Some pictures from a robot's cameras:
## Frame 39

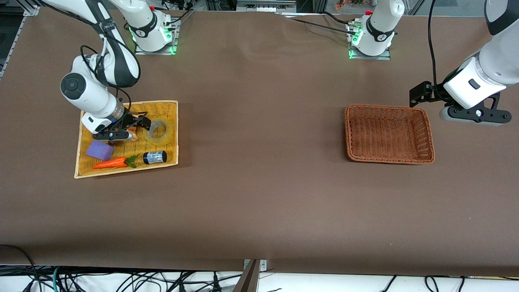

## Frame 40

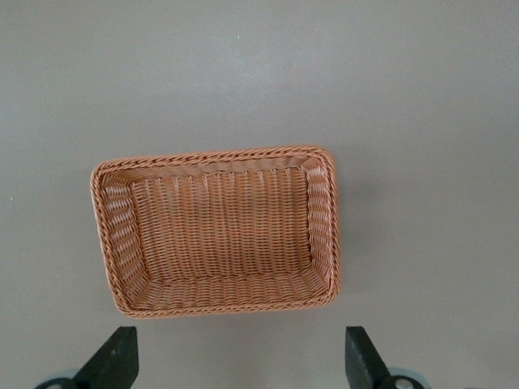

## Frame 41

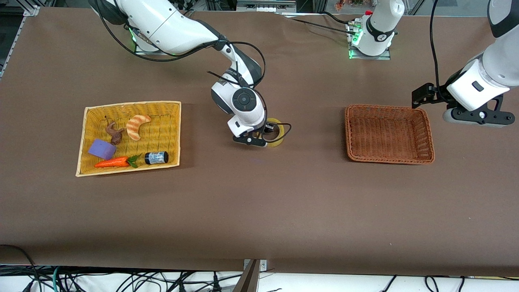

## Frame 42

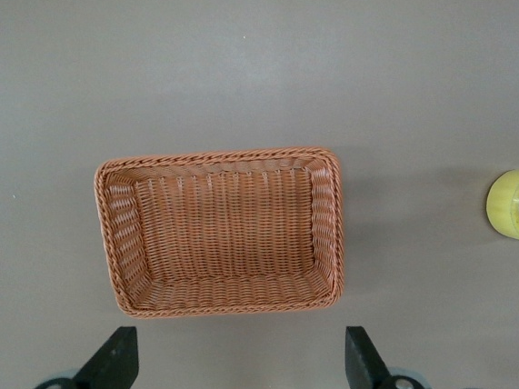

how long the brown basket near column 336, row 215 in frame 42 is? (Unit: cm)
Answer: Roughly 34 cm at its longest.
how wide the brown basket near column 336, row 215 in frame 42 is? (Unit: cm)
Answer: Roughly 24 cm.
